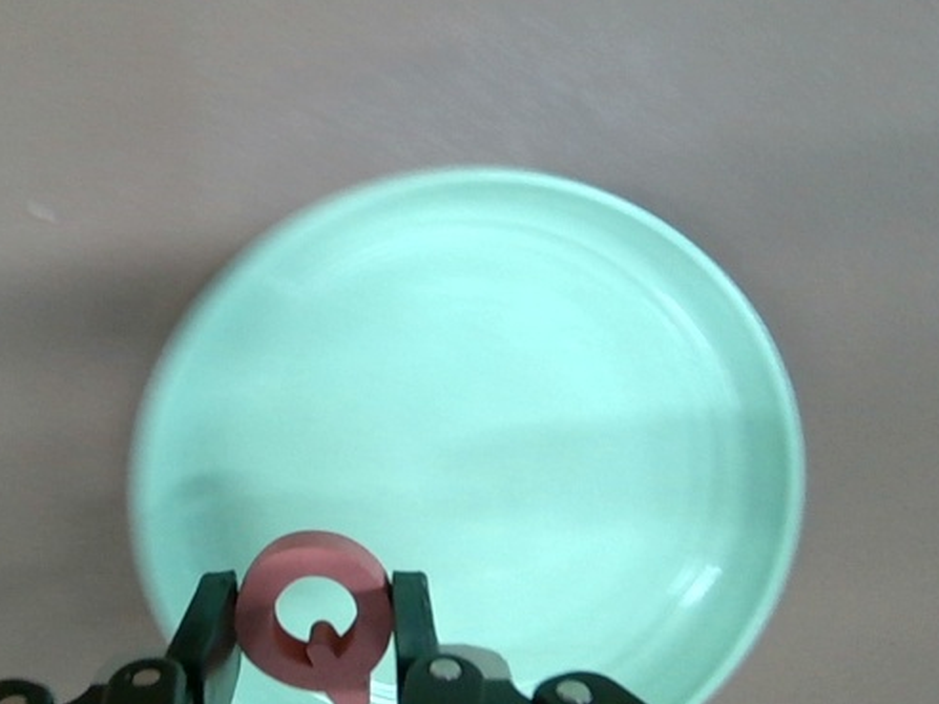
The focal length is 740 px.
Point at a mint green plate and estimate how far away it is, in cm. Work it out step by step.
Pixel: (481, 372)
Edge pixels: (159, 367), (801, 481)
Size in the image = √((801 − 159)² + (481 − 367)²) = 652 px
True size ≈ 19.2 cm
Depth = focal length × true size / size in the image = 740 × 19.2 / 652 = 21.8 cm
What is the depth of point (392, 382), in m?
0.233
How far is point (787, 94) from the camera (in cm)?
22.3
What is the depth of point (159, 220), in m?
0.225
